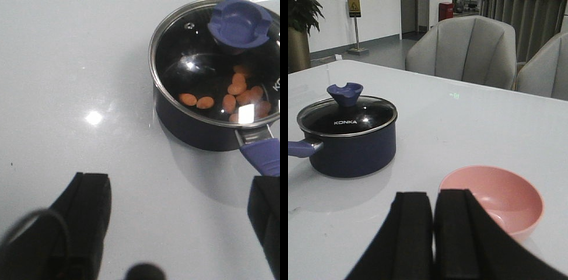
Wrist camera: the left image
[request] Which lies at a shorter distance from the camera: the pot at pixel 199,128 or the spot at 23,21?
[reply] I'd say the pot at pixel 199,128.
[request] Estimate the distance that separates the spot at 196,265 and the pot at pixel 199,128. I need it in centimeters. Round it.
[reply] The distance is about 14 centimeters.
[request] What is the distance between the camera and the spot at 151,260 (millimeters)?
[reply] 311 millimeters or so.
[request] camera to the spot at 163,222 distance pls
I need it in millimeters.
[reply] It's about 326 millimeters away.
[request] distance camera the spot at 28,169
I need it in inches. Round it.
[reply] About 14 inches from the camera.
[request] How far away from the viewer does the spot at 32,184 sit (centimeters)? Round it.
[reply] Estimated at 35 centimeters.
